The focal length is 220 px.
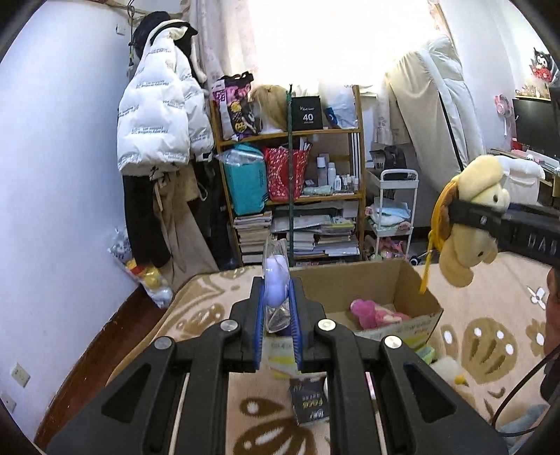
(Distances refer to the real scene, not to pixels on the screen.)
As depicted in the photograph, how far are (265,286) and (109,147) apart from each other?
1.243 m

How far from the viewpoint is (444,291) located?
0.370 metres

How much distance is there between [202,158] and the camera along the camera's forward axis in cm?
88.1

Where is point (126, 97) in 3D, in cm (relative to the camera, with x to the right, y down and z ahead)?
(-56.0, -48.5, 54.5)

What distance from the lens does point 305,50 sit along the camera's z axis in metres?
0.854

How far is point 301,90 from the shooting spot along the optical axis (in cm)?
91.8

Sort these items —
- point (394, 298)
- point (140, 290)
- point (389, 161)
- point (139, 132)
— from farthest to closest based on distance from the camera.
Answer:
point (140, 290)
point (389, 161)
point (139, 132)
point (394, 298)

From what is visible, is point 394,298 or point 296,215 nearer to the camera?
point 394,298

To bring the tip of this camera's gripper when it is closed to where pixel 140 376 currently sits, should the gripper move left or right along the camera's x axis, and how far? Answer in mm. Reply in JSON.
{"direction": "left", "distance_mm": 47}

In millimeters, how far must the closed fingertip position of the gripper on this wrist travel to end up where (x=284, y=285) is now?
21

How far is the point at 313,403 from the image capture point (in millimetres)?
212

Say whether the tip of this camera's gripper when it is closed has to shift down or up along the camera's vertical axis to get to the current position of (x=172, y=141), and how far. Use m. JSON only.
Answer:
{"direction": "up", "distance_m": 0.336}

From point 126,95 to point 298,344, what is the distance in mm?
916

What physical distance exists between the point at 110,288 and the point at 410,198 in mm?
1718

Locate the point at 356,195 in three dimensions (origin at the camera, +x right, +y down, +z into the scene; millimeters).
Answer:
(393, -160, 1011)

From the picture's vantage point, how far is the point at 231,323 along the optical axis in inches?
3.06

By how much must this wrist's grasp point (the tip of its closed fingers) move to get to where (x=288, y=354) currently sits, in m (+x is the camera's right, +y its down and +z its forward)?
(0.015, 0.121, 0.105)

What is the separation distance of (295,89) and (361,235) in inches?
33.09

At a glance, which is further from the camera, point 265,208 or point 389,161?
point 265,208

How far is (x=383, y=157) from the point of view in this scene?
2.783ft

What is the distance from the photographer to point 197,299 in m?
0.487

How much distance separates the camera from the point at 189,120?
0.748 metres

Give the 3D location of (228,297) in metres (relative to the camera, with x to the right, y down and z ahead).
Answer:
(-0.114, 0.160, 0.475)

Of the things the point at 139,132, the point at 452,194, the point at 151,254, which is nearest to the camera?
the point at 452,194

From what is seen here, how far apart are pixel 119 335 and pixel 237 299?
37.80 inches

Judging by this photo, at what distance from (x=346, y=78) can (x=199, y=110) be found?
693 millimetres

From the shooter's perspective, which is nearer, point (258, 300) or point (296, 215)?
point (258, 300)
